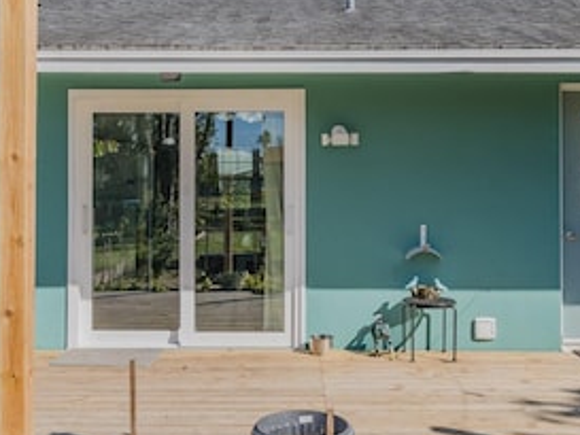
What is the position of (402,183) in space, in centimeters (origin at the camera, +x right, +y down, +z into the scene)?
(101, -31, 599)

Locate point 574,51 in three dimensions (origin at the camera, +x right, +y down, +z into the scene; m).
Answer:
(2.19, -1.28, 5.08)

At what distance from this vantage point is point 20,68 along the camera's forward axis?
2.20 meters

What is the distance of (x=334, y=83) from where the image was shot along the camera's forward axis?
5.91 m

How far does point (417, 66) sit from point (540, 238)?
1.98m

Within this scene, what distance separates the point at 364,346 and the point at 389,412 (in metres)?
1.66

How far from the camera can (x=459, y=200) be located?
19.6 ft

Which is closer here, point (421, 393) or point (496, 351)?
point (421, 393)

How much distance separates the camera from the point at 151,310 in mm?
6104

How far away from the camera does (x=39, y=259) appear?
597cm

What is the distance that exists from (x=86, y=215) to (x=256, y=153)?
5.35ft

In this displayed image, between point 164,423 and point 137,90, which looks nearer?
point 164,423

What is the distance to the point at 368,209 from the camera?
6.00m

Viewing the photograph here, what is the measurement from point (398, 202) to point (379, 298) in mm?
865

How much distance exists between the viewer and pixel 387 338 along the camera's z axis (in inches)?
234

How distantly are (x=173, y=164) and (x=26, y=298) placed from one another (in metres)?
3.81

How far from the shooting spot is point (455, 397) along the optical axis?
15.4 ft

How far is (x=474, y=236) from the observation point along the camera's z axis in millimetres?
5994

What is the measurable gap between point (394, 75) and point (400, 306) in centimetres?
205

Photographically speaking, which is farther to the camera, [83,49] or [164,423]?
[83,49]

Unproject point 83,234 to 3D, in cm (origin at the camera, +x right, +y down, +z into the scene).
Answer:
(-186, 14, 605)
